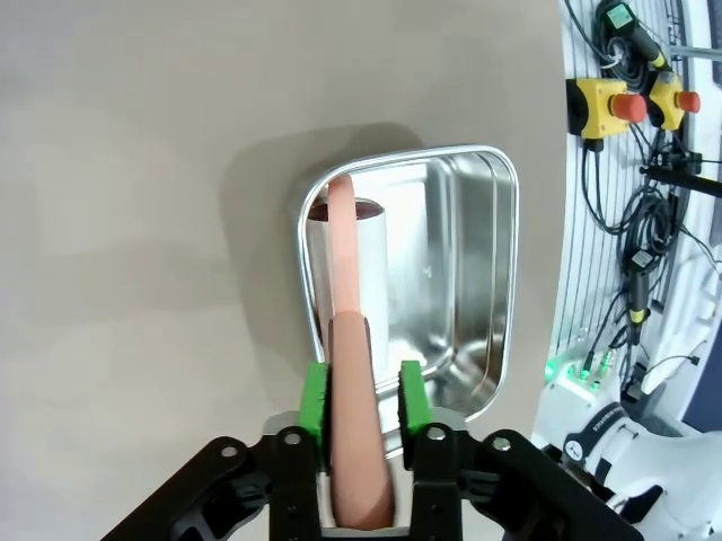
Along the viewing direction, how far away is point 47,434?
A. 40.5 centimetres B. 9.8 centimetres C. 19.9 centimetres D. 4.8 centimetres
C.
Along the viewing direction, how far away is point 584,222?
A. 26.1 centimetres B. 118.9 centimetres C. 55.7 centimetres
C.
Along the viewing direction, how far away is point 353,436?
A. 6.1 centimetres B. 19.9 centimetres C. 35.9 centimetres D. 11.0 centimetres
D.
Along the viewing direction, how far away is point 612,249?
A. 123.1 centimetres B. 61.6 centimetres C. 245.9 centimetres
B.
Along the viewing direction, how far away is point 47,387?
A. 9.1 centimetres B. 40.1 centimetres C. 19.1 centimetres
C.
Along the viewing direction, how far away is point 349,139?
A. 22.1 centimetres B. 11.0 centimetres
A.
